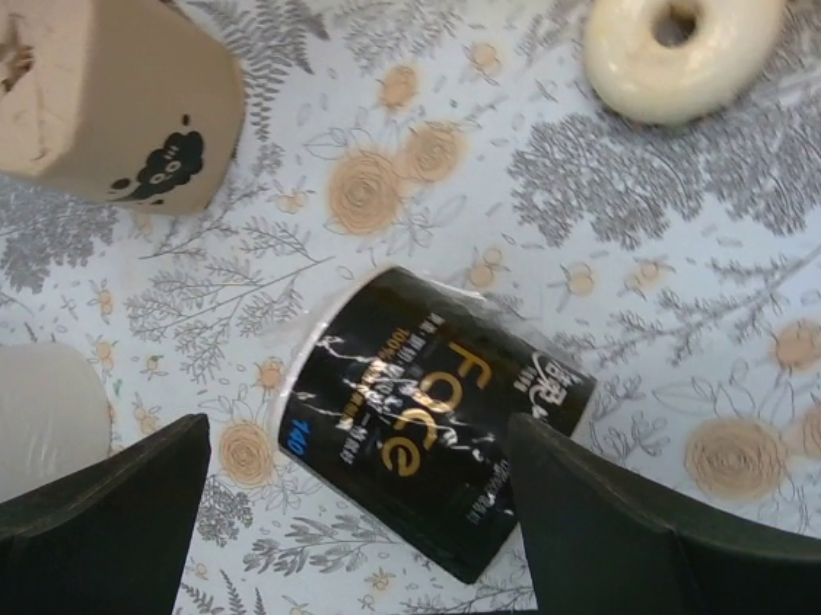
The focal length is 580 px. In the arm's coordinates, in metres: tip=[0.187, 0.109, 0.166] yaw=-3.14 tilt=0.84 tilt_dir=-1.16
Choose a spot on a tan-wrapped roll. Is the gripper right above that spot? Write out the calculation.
Tan-wrapped roll: at (101, 101)
Going straight down, the gripper lands at: (429, 390)
Offset right in the picture ~ -0.145 m
Offset up in the picture ~ 0.115 m
Picture right, in the arm's axes = (cos(yaw), sin(yaw)) = (cos(-3.14), sin(-3.14)) = (-1.000, -0.002)
Picture up, in the arm's axes = (-sin(yaw), cos(yaw)) = (0.002, -1.000)
Move = offset right * picture right + offset up * picture up = -0.145 * (-1.000, -0.002) + 0.115 * (0.002, -1.000) = (0.145, -0.115) m
Goal = tip + move = (0.187, 0.109) + (0.145, -0.115) = (0.332, -0.006) m
Distance to move = sqrt(0.145**2 + (-0.115)**2) = 0.185 m
Lined up (within 0.02 m)? 0.185 >= 0.02, so no
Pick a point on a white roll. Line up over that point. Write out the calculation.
White roll: at (0, 421)
Going straight down, the gripper lands at: (429, 390)
Offset right in the picture ~ -0.254 m
Offset up in the picture ~ -0.040 m
Picture right, in the arm's axes = (cos(yaw), sin(yaw)) = (cos(-3.14), sin(-3.14)) = (-1.000, -0.002)
Picture up, in the arm's axes = (-sin(yaw), cos(yaw)) = (0.002, -1.000)
Move = offset right * picture right + offset up * picture up = -0.254 * (-1.000, -0.002) + (-0.040) * (0.002, -1.000) = (0.254, 0.041) m
Goal = tip + move = (0.187, 0.109) + (0.254, 0.041) = (0.441, 0.150) m
Distance to move = sqrt(0.254**2 + 0.041**2) = 0.257 m
Lined up before moving (within 0.02 m)? 0.257 >= 0.02, so no
